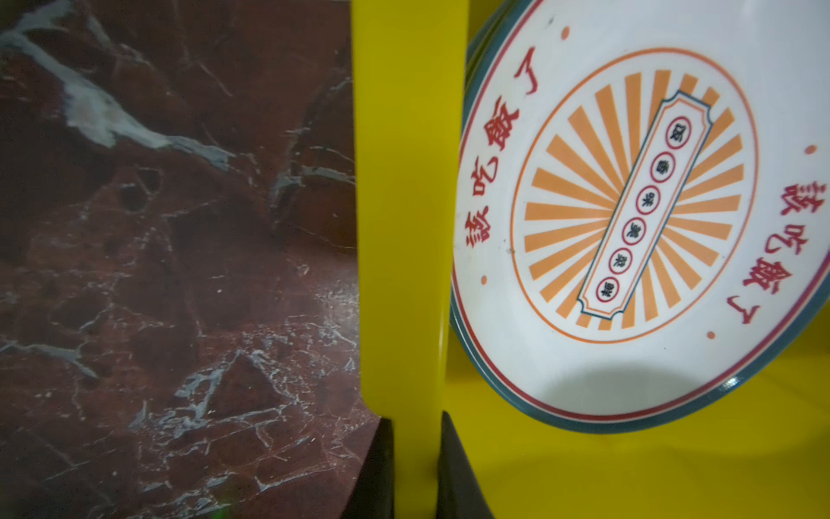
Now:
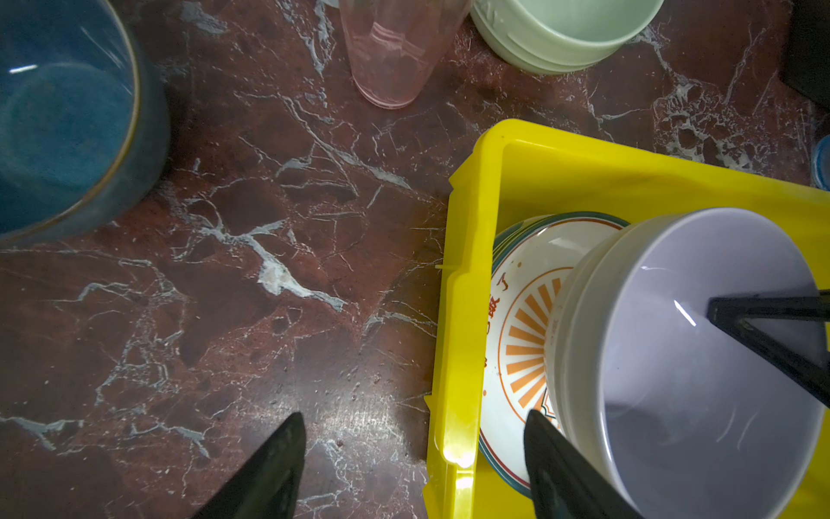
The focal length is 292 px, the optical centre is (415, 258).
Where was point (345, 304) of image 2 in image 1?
[231, 157]
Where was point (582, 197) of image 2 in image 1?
out of view
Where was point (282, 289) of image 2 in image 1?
[115, 137]
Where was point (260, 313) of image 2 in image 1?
[93, 180]
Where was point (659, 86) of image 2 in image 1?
out of view
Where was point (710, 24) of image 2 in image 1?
out of view
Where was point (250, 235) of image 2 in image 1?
[20, 33]
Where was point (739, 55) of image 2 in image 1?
out of view
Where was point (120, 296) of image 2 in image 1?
out of view
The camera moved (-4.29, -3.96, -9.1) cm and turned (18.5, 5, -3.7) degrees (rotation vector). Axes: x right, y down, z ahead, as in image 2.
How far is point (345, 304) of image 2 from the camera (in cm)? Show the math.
Same point in image 1: (231, 157)
Lens distortion: small
Without the rotation = (231, 157) rotated by (-18.5, -5, 3.7) degrees = (211, 240)
Disparity in x = 211 - 345 = -134 px
Pixels from centre = 211 - 415 = -204 px
Depth = (focal length * move right - pixels from centre * move ahead) / disparity = (292 * (-4.29) - (-204) * (-9.1)) / (-134) = (-1252.68 - 1856.4) / (-134) = -3109.08 / (-134) = 23.2 cm
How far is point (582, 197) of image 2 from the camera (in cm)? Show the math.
Same point in image 1: out of view, so can't triangulate
Estimated depth ~ 20.9 cm
